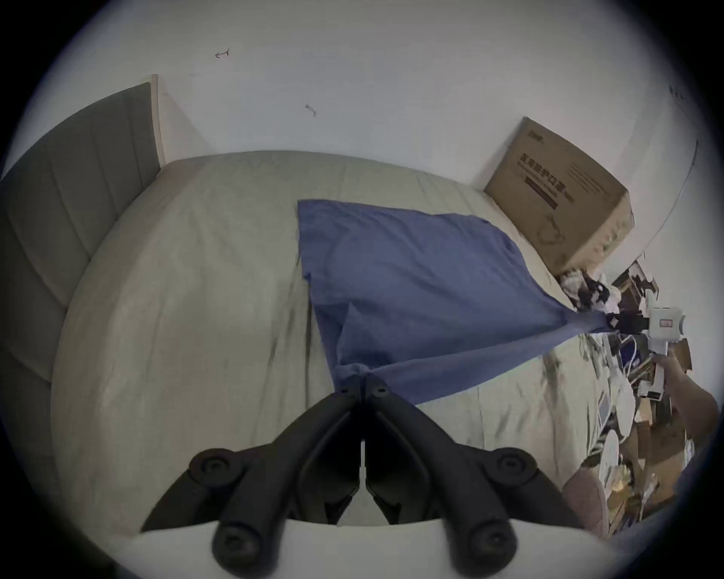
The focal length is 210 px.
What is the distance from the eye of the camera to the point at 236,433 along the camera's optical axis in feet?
0.597

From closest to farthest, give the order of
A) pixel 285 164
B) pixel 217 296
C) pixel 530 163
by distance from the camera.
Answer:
pixel 217 296 → pixel 285 164 → pixel 530 163

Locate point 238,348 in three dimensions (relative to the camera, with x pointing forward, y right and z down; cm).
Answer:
(24.3, -16.1, 7.5)

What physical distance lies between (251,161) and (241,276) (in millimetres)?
504

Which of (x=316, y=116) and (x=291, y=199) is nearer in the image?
(x=291, y=199)

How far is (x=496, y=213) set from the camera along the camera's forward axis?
2.580 ft

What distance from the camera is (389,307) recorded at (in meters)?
0.335

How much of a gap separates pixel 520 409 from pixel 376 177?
2.391ft

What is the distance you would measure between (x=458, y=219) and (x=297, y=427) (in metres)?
0.649

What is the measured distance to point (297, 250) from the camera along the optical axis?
366 millimetres

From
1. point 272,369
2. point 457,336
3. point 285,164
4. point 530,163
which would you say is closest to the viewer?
point 272,369

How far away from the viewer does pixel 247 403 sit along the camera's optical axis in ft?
0.682

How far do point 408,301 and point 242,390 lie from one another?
0.280m

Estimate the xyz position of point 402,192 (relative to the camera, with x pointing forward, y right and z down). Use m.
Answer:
(0.620, 0.125, -0.309)

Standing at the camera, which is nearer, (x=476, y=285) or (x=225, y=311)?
(x=225, y=311)

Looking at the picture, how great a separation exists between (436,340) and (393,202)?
0.405 metres

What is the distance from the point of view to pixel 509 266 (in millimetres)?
492

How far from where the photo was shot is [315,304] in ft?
1.014

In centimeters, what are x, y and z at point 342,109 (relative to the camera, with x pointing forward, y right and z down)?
(57.3, -7.0, -63.5)

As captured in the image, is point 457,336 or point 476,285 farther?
point 476,285

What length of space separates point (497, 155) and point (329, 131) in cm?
81.2

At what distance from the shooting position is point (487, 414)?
26.5cm

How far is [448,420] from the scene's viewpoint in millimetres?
251
